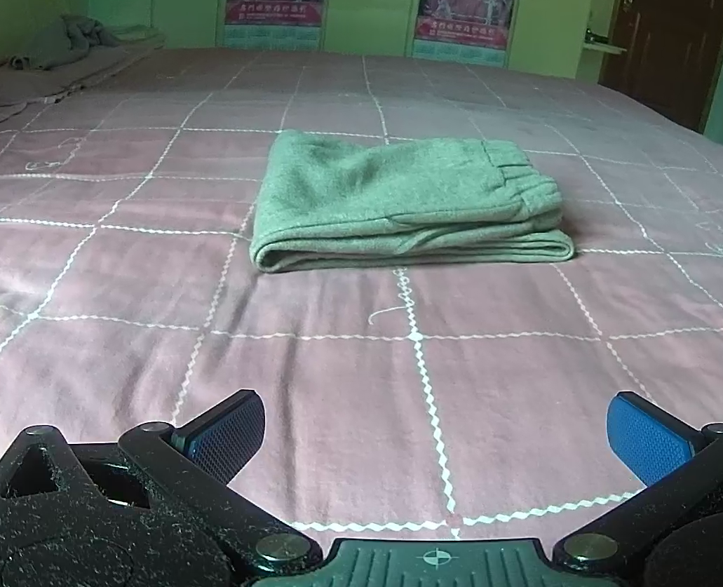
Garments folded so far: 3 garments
Q1. need distance the point at (685, 10) to the point at (470, 427)
(Unit: mm) Answer in a sentence.
A1. The estimated distance from the point at (470, 427) to the point at (685, 10) is 3258 mm.

Q2. Give the depth of the point at (185, 505) relative to the camera. (Unit: mm) Answer in a sentence.
A2. From the viewpoint of this photo, the point at (185, 505) is 72 mm away.

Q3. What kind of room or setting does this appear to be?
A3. It looks like a bedroom with green walls.

Q4. Distance of the bed located at (508, 360) relative to the point at (609, 160) in mm? Answer in a sentence.
A4. The segment joining the point at (609, 160) and the bed located at (508, 360) has a length of 563 mm.

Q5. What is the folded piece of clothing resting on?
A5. The folded clothing is resting on the bed.

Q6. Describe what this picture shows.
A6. A folded green garment lies on a pinkish bedspread with white stitched lines, with the two jaws of a gripper in the foreground.

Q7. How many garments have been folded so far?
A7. 3 garments have been folded so far.

Q8. what depth is the bed located at (508, 360) at
(Unit: mm) Answer in a sentence.
A8. From where the picture was taken, the bed located at (508, 360) is about 398 mm away.

